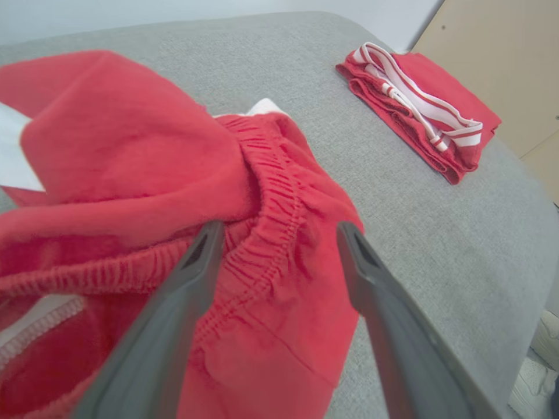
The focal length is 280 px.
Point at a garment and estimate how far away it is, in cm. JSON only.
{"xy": [434, 112], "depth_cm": 28.4}
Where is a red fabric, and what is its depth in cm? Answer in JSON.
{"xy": [454, 162], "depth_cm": 27.3}
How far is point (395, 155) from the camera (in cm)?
26.8
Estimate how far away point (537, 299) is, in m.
0.256
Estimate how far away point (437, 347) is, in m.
0.063
